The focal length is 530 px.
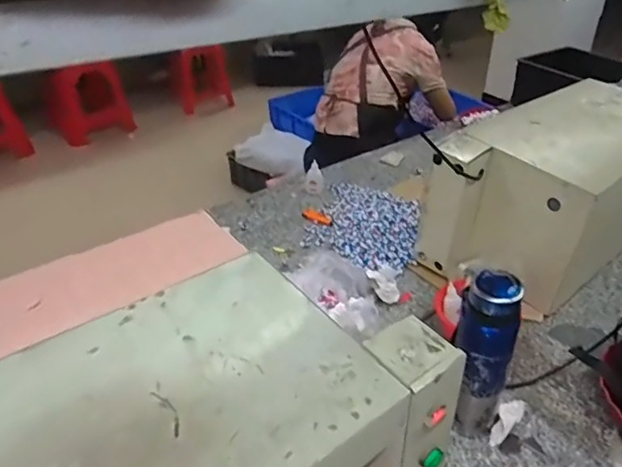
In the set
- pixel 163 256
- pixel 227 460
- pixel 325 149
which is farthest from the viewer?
pixel 325 149

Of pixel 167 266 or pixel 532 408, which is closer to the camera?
pixel 532 408

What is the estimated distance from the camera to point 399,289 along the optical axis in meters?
1.067

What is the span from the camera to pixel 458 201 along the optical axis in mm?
1002

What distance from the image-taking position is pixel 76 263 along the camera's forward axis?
3.888 feet

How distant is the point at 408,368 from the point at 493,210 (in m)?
0.530

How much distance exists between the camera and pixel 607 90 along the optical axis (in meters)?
1.213

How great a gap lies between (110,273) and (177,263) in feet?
0.426

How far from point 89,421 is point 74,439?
0.063ft

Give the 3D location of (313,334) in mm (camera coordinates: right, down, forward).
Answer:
(6, 109, 578)

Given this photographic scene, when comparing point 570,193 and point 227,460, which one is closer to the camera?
point 227,460

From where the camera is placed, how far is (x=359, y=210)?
1.234 meters

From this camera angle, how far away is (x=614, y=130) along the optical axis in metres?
1.127

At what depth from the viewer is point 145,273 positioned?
1.150 meters

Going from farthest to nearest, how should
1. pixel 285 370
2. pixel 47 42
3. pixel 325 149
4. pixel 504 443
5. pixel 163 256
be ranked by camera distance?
pixel 325 149
pixel 163 256
pixel 504 443
pixel 285 370
pixel 47 42

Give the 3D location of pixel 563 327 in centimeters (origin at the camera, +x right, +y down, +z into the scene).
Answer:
(49.2, 18.4, 96.9)

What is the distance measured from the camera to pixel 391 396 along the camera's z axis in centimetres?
51.4

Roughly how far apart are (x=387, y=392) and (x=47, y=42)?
41.8cm

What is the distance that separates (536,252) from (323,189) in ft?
2.021

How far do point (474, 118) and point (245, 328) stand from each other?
1358 millimetres

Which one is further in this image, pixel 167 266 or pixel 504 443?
pixel 167 266

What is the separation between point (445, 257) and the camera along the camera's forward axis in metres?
1.065

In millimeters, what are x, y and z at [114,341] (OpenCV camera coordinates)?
(-202, 113, 591)
